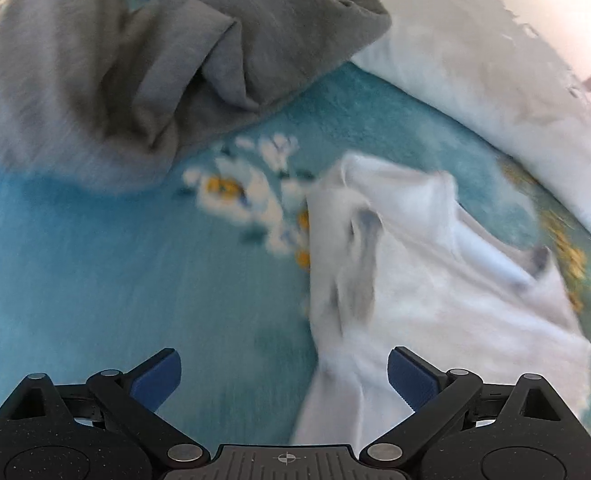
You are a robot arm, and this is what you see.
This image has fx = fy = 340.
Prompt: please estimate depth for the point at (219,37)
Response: 19.8 cm.

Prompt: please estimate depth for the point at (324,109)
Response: 29.0 cm.

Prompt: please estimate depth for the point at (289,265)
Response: 22.1 cm.

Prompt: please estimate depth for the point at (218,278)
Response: 20.3 cm.

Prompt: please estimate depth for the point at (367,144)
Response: 29.0 cm.

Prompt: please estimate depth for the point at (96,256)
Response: 18.1 cm.

